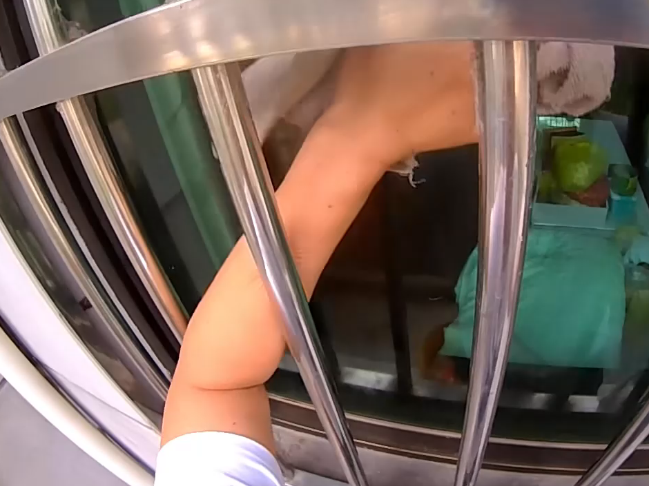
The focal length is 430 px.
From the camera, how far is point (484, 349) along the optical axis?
0.701 feet

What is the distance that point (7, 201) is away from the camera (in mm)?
472

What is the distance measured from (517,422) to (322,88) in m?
0.57

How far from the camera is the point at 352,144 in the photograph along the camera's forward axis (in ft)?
0.75

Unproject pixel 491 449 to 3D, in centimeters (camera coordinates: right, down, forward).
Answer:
(22.6, 28.9, 50.6)

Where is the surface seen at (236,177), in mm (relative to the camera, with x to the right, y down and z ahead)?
(-42, -31, 202)

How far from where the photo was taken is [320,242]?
0.26 meters

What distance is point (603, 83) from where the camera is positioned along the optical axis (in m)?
0.17

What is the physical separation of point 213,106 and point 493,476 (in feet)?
1.90

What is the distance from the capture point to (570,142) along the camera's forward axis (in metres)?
1.76

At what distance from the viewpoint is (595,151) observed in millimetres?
1704

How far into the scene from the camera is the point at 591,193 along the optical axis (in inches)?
65.61

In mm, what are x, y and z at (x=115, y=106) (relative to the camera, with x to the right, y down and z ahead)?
(-287, -182, 510)

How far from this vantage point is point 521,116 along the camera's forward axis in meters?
0.13
